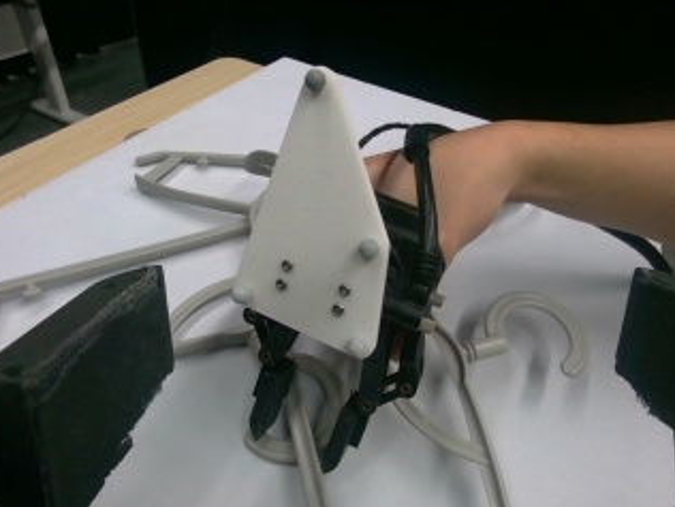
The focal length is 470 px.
How far into the scene is the spot at (315,33), counting from the camera? (in cm) Round it.
I'd estimate 110cm.
How far does the spot at (144,108) lie from the point of view of this shot? (in cm) Round it.
Depth: 56cm.
Given the spot at (355,413) and the spot at (584,369), return the one farther from the camera.
The spot at (584,369).
